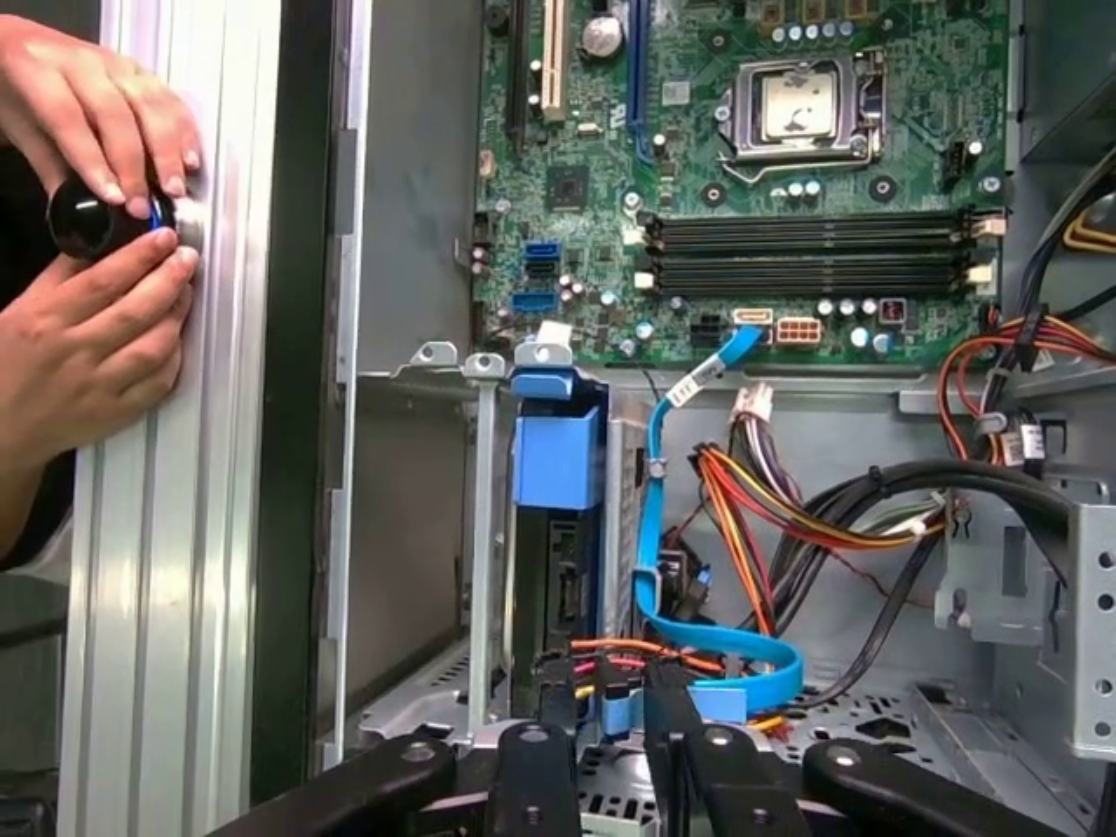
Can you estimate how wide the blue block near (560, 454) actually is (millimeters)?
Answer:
Probably around 26 mm.
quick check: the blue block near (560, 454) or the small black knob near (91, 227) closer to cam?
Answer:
That would be the blue block.
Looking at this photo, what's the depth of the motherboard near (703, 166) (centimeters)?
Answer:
33.3 cm from the camera.
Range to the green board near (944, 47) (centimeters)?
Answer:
The camera is 30.8 cm from the green board near (944, 47).
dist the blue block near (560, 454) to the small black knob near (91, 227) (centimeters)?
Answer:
They're about 33.7 cm apart.
